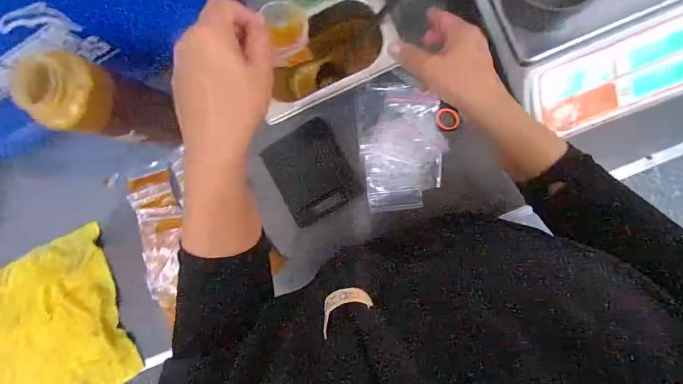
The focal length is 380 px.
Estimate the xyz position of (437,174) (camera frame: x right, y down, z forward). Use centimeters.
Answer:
(12.8, -2.4, 50.8)

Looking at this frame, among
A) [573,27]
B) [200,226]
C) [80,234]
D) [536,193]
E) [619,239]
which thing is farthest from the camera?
[80,234]

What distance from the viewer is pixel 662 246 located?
292mm

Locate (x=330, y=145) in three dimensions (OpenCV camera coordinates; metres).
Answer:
(-0.016, -0.065, 0.531)

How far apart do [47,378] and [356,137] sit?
637 mm

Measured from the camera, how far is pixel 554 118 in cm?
44.4

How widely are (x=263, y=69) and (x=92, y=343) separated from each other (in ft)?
1.884

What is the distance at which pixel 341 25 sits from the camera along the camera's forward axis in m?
0.493

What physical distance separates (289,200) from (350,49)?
0.727 ft

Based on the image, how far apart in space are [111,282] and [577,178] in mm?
665

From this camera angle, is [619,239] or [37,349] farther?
[37,349]

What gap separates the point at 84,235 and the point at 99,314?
128 millimetres

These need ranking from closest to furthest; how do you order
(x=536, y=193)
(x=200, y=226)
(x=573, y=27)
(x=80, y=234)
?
(x=200, y=226), (x=536, y=193), (x=573, y=27), (x=80, y=234)

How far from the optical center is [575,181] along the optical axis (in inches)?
13.38

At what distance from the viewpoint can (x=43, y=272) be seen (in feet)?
2.065

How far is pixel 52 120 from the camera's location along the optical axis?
1.306ft

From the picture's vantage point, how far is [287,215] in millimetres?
538

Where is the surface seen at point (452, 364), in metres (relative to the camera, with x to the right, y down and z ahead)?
(0.100, 0.156, 0.342)

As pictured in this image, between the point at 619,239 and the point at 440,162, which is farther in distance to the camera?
the point at 440,162

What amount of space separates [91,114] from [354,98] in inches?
12.61

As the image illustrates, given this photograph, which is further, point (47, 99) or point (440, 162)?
point (440, 162)

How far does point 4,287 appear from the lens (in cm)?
64.0

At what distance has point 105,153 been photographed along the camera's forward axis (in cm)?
65.4
